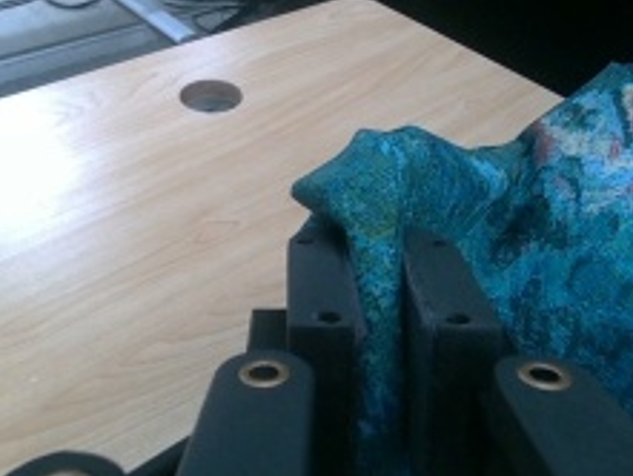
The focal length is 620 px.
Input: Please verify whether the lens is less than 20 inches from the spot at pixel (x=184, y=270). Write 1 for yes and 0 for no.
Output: 1
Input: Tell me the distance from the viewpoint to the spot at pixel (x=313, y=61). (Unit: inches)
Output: 21.4 inches from the camera.
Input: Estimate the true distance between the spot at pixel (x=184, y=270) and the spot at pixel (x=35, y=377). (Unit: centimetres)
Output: I get 9.6 centimetres.
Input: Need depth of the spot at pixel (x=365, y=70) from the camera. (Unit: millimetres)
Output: 540 millimetres.
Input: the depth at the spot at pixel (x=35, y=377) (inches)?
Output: That's 11.5 inches.
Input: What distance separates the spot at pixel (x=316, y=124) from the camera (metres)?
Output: It's roughly 0.471 metres from the lens.
